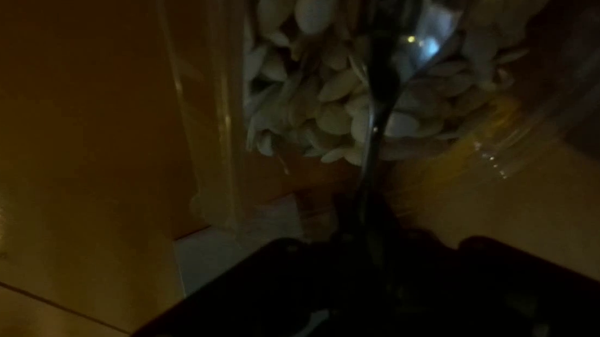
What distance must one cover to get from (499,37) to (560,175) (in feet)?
0.24

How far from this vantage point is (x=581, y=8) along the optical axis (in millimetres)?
136

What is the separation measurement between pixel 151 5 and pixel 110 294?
1.165 feet

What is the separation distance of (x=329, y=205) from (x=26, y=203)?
0.734ft

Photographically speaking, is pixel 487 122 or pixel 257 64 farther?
pixel 487 122

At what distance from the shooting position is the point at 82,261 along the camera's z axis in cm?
30.3

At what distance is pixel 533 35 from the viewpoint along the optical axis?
0.487 ft

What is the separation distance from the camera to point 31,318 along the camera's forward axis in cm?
38.6

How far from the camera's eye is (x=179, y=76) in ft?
0.54

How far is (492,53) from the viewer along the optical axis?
0.453 feet

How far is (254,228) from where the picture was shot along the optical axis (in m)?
0.31

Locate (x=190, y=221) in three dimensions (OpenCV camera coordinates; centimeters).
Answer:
(-8.4, 4.1, 30.1)

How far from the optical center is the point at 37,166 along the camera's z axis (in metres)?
0.18

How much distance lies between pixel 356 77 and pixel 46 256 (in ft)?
0.85

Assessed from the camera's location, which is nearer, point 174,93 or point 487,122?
point 174,93

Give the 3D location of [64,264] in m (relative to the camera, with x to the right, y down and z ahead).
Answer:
(-0.178, 0.073, 0.297)

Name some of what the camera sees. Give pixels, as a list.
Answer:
- clear lunchbox (225, 116)
- silver spoon (375, 127)

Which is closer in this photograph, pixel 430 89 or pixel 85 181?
pixel 430 89
